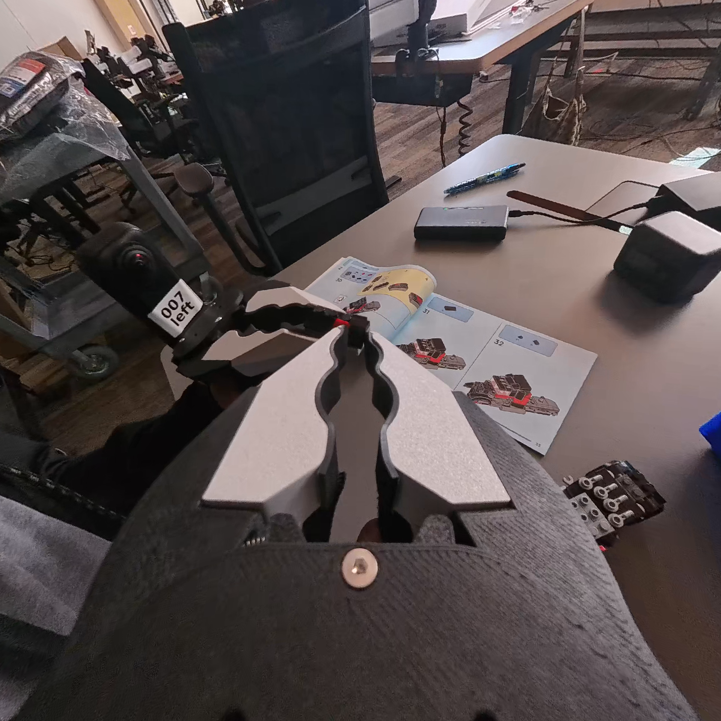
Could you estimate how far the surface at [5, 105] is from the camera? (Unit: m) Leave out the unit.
0.946

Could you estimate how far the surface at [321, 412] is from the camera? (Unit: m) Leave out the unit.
0.087

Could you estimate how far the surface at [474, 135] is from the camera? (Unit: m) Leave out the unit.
2.458

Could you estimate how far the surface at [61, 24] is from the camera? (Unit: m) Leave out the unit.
4.704

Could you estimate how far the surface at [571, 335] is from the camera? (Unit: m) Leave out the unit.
0.323

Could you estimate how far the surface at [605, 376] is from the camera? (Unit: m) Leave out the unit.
0.291

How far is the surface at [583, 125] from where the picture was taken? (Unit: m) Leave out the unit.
2.178

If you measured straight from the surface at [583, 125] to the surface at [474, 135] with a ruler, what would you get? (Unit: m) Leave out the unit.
0.743

